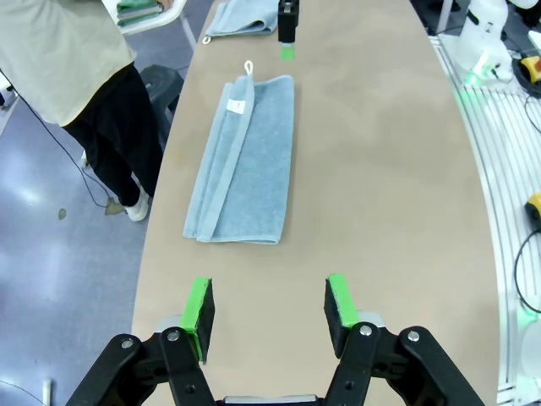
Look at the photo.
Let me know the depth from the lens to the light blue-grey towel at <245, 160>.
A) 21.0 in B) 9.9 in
A)

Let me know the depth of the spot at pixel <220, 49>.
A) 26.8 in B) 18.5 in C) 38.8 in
A)

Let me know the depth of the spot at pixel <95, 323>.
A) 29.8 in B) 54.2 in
B)

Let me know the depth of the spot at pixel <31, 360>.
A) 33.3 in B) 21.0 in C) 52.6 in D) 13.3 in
C)

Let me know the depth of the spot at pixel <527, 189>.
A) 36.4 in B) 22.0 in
B)

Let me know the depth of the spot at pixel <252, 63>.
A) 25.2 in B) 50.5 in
A)

